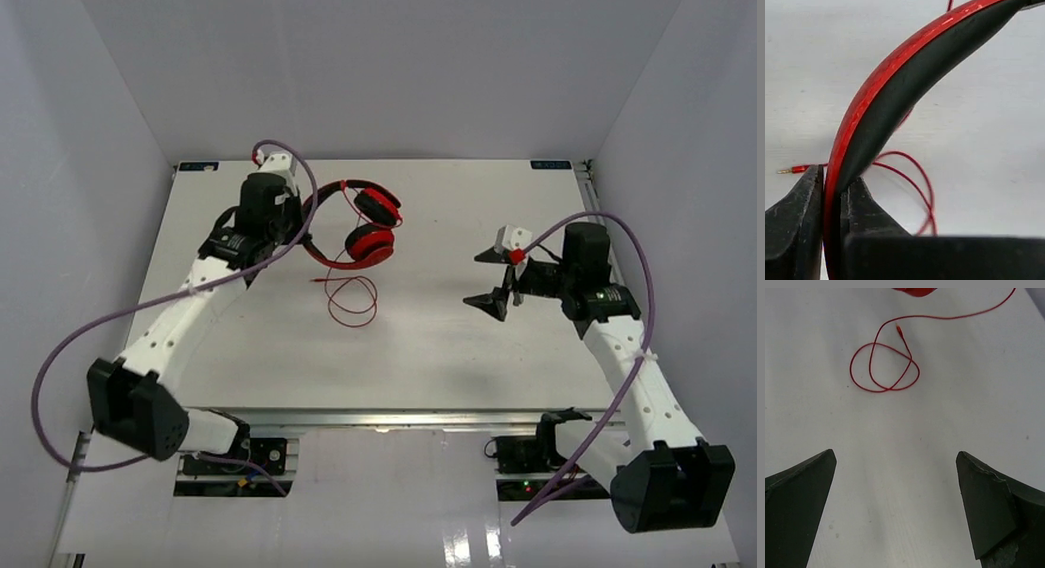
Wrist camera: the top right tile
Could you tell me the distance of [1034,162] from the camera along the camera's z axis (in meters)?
0.468

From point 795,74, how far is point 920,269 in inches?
14.91

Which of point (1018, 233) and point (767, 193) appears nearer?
point (767, 193)

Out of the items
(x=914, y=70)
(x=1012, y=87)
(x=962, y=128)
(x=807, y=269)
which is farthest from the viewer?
(x=1012, y=87)

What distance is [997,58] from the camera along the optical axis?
472 mm

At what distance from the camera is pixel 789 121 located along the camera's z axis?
1.226 ft

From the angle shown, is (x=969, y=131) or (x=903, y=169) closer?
(x=903, y=169)

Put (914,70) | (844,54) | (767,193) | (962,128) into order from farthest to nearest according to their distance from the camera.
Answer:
(962,128), (844,54), (767,193), (914,70)

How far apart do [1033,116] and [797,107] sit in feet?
0.937

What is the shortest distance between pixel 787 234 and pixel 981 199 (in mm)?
378

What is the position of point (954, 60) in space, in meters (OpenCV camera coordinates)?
(0.016, -0.026, 0.123)

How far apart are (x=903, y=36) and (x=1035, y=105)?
7.32 inches

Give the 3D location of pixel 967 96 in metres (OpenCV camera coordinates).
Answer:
(0.072, -0.052, 0.450)

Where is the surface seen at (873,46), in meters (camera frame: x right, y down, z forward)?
(-0.036, -0.106, 0.418)

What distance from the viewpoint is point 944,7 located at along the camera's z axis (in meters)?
0.456

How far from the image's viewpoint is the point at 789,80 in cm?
37.9

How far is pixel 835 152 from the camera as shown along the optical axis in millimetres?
117

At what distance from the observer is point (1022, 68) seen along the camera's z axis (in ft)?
1.582

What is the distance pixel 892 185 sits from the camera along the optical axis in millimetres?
403

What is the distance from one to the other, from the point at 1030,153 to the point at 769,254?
0.441m

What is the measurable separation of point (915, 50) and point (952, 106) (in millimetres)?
328

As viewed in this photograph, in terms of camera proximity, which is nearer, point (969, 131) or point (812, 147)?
point (812, 147)

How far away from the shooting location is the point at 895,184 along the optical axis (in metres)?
0.404
